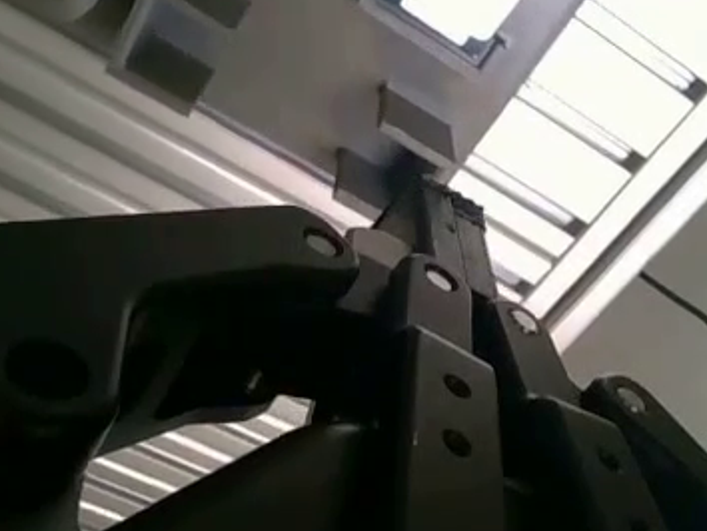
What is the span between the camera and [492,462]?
0.084 metres

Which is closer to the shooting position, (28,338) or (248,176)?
(28,338)

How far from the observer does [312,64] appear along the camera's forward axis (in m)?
0.317

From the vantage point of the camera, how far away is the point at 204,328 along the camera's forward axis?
0.100 meters

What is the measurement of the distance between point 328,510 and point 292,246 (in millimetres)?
40

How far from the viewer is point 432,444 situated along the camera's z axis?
82 mm

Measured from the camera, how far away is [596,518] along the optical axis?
8.0 centimetres

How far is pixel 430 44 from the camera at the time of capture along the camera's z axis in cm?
29.8

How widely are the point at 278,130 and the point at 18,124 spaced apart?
11.2 cm

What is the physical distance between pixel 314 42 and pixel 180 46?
0.053 meters

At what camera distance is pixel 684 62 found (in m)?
0.315

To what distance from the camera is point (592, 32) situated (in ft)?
1.019

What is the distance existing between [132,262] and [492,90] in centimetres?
25.2

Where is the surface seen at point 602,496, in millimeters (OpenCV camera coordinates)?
(26, 25, 83)

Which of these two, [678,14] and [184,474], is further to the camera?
[184,474]

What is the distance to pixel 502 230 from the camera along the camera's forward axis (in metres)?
0.363

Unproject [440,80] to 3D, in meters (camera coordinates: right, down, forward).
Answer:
(0.035, -0.075, 0.317)

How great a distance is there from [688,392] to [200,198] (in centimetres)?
137.2

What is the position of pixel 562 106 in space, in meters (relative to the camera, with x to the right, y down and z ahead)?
(0.089, -0.067, 0.329)

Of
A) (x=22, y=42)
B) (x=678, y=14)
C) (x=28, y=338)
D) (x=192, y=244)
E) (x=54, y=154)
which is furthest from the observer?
(x=54, y=154)

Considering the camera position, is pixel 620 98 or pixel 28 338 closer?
pixel 28 338

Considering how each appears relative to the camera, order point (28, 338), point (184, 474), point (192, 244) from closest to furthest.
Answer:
point (28, 338) → point (192, 244) → point (184, 474)
